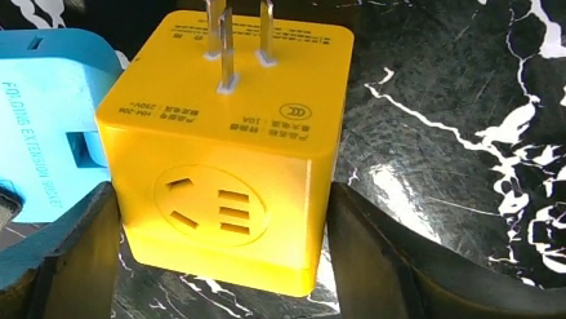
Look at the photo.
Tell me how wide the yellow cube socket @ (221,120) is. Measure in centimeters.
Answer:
Probably around 6 centimeters.
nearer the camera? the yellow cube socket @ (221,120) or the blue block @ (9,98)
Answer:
Closer: the yellow cube socket
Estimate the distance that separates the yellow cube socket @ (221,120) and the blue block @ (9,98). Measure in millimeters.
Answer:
That's roughly 66 millimeters.
